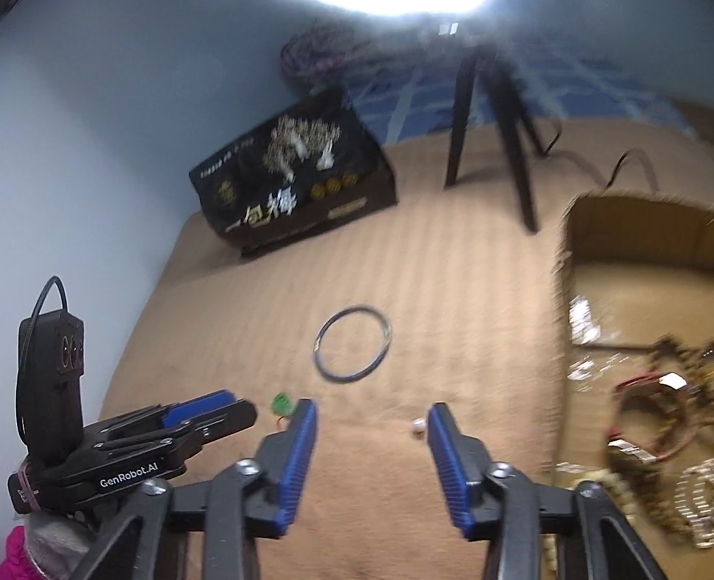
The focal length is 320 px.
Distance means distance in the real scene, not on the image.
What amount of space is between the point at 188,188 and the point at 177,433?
0.69 m

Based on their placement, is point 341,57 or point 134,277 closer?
point 134,277

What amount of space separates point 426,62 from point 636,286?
947mm

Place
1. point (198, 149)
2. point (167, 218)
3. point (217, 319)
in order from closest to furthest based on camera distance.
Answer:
point (217, 319) < point (167, 218) < point (198, 149)

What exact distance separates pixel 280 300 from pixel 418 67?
0.87m

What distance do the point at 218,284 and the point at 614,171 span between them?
53.3 centimetres

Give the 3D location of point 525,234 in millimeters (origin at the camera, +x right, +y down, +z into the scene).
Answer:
(151, -53, 258)

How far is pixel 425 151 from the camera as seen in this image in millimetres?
411

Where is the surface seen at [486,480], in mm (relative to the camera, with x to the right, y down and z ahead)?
(34, 49, 68)

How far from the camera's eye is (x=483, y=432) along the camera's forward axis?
0.579 ft

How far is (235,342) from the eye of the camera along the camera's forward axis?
344 millimetres

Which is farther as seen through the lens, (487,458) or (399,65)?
(399,65)

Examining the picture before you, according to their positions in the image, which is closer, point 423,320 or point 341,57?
point 423,320

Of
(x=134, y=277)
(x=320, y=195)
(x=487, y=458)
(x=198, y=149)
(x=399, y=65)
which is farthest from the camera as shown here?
(x=399, y=65)

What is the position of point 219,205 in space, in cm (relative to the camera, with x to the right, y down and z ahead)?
(-18.0, -11.4, 38.2)

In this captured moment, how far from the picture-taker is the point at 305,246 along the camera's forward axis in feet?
1.29

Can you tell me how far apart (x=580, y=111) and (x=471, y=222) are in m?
0.33

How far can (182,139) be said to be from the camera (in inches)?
25.07

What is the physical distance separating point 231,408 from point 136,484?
0.08 m

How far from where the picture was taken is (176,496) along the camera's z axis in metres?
0.06

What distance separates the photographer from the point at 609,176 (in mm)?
248

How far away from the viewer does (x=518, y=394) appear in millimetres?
180

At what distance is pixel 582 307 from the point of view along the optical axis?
7.29 inches
